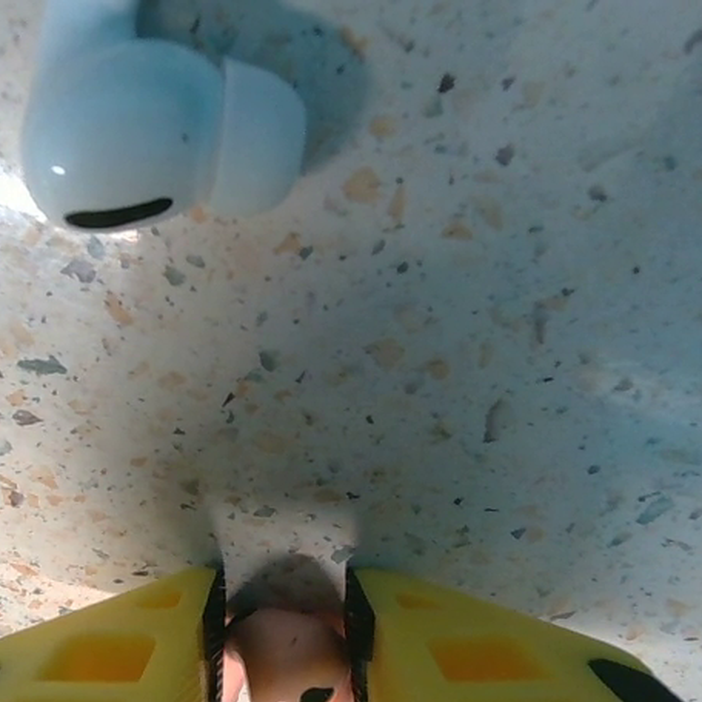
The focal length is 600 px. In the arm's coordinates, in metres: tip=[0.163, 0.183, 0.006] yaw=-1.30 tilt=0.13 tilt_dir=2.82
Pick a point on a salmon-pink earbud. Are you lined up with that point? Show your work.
Salmon-pink earbud: pixel (291, 673)
Going straight down, the gripper lands at: (286, 599)
Offset right in the picture ≈ 0.002 m
Offset up in the picture ≈ -0.001 m
Picture right, in the arm's axes = (cos(yaw), sin(yaw)) = (cos(-1.30), sin(-1.30)) = (0.267, -0.964)
Picture up, in the arm's axes = (-sin(yaw), cos(yaw)) = (0.964, 0.267)
Move = offset right × picture right + offset up × picture up = 0.002 × (0.267, -0.964) + (-0.001) × (0.964, 0.267) = (0.000, -0.002) m
New position = tip + move = (0.163, 0.183) + (0.000, -0.002) = (0.163, 0.181) m
Distance to move = √(0.000² + (-0.002)²) = 0.002 m
Lined up (within 0.02 m)? 0.002 < 0.02, so yes
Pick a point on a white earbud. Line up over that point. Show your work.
White earbud: pixel (160, 131)
Going straight down, the gripper lands at: (286, 599)
Offset right in the picture ≈ -0.008 m
Offset up in the picture ≈ 0.071 m
Picture right, in the arm's axes = (cos(yaw), sin(yaw)) = (cos(-1.30), sin(-1.30)) = (0.267, -0.964)
Picture up, in the arm's axes = (-sin(yaw), cos(yaw)) = (0.964, 0.267)
Move = offset right × picture right + offset up × picture up = -0.008 × (0.267, -0.964) + 0.071 × (0.964, 0.267) = (0.066, 0.027) m
New position = tip + move = (0.163, 0.183) + (0.066, 0.027) = (0.229, 0.210) m
Distance to move = √(0.066² + 0.027²) = 0.071 m
Lined up before moving (within 0.02 m)? 0.071 ≥ 0.02, so no
